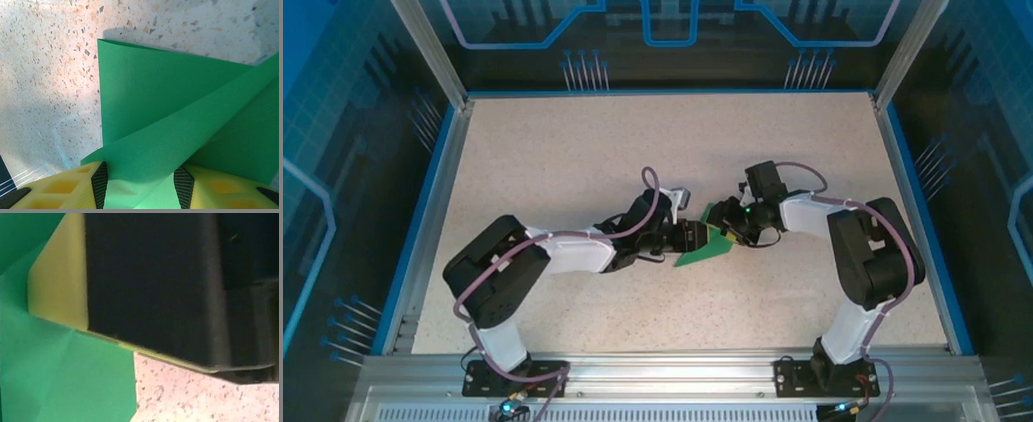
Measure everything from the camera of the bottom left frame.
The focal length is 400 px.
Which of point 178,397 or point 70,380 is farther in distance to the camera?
point 178,397

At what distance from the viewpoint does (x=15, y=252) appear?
0.520ft

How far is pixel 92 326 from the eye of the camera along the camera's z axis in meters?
0.10

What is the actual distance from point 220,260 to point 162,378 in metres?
0.11

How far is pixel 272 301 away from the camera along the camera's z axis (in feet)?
0.35

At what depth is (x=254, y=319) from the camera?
98 mm

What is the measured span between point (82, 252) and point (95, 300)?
0.01 m

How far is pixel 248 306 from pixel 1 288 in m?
0.09

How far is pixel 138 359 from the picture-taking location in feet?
0.64

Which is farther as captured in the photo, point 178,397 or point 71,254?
point 178,397

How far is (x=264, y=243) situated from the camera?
10.1cm

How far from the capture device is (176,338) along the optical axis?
96 mm

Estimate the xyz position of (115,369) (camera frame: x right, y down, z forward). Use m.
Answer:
(-0.011, 0.024, 0.178)

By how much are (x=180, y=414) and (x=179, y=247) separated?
0.13 m

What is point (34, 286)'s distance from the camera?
5.22 inches

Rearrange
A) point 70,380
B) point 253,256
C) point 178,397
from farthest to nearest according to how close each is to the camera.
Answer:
1. point 178,397
2. point 70,380
3. point 253,256

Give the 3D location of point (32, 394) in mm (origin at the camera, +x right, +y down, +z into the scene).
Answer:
(-40, 29, 146)

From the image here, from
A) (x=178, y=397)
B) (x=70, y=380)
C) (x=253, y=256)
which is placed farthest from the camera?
(x=178, y=397)

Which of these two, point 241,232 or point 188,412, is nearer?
point 241,232

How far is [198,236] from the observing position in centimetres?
9.9

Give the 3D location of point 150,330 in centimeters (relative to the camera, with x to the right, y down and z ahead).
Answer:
(0.3, 0.3, 9.8)

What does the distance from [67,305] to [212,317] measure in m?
0.04

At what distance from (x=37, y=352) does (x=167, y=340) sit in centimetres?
6.8
